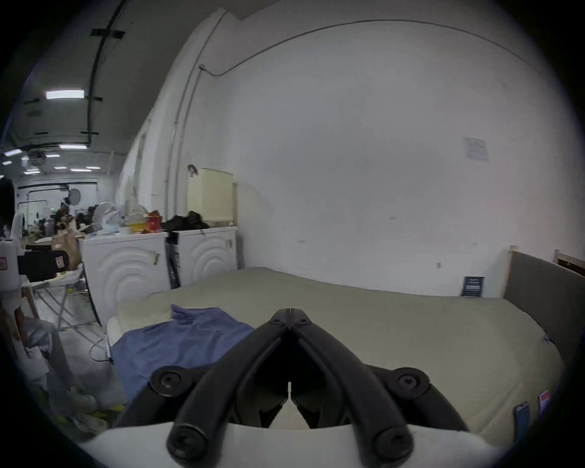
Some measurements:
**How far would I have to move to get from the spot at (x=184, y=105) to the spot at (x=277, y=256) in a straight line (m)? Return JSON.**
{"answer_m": 2.175}

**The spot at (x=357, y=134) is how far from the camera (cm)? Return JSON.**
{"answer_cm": 101.3}

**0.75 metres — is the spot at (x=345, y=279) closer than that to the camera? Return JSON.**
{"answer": false}

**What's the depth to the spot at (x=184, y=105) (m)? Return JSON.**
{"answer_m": 1.480}

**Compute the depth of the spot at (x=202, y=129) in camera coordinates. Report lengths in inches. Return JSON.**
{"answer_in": 71.7}

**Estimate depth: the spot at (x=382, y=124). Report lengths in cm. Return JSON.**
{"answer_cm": 91.9}

